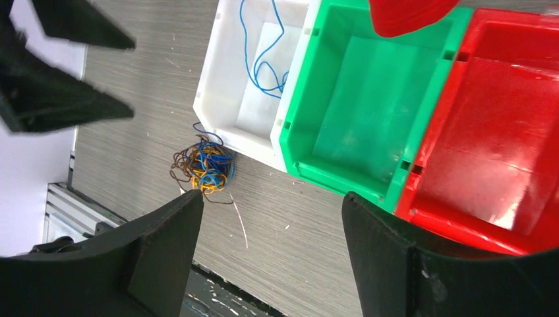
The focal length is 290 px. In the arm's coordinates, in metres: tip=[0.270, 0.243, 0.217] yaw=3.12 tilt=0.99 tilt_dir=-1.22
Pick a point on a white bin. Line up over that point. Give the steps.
White bin: pixel (239, 113)
Going straight down, the gripper lands at: (348, 183)
Error right in the picture ≈ -0.158 m
Error up in the picture ≈ 0.090 m
Picture right, in the arm's axes = (cos(yaw), sin(yaw)) = (cos(3.12), sin(3.12)) = (-1.000, 0.022)
Picture up, in the arm's axes = (-sin(yaw), cos(yaw)) = (-0.022, -1.000)
Move = error right · picture right + error up · picture up = -0.158 · (-1.000, 0.022) + 0.090 · (-0.022, -1.000) = (0.156, -0.093) m
Target = tip + move = (0.270, 0.243) + (0.156, -0.093) = (0.426, 0.150) m
Distance to move = √(0.156² + (-0.093)²) = 0.182 m
Lined up to begin with (within 0.02 m)? 0.182 ≥ 0.02, so no
